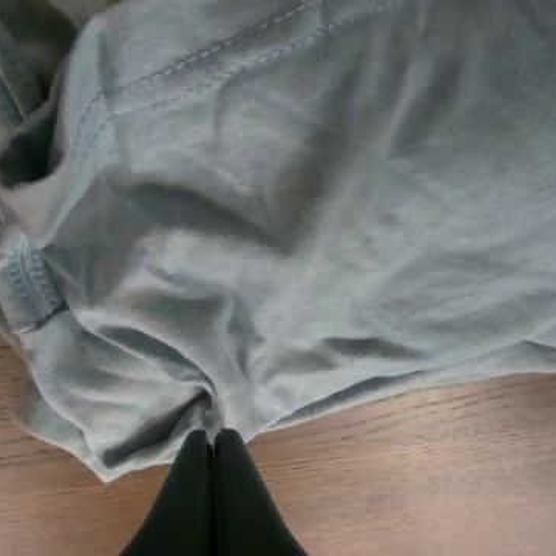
How far forward until the jaws are level with the grey garment at (284,210)? [centimetres] Just the number.
Answer: 4.2
What's the lateral misalignment of the grey garment at (284,210) relative to the jaws? [centimetres] Just the number. Count left as positive.
Answer: -1.6
